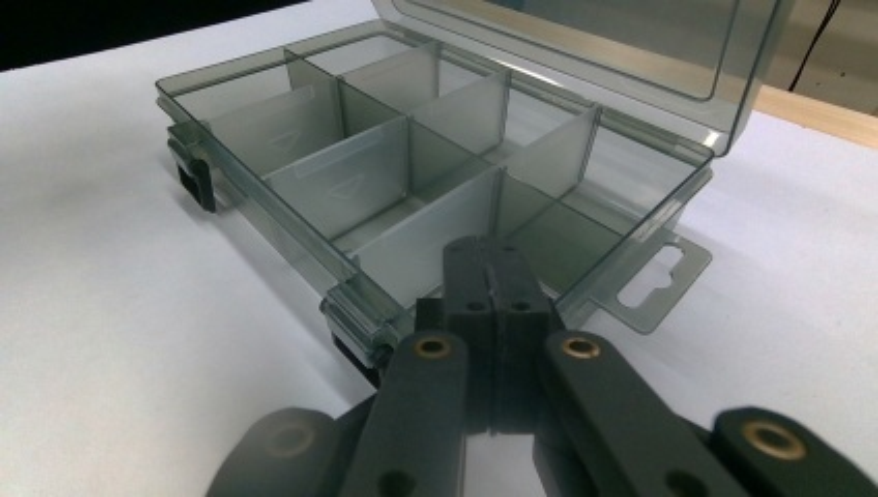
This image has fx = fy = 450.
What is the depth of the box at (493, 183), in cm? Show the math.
True size ≈ 20.5 cm
Edge pixels: (183, 183), (705, 183)
Size in the image = 705 - 183 = 522 px
Depth = focal length × true size / size in the image = 450 × 20.5 / 522 = 17.7 cm
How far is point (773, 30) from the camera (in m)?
0.127
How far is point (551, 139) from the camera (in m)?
0.171
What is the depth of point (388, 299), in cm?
9.6
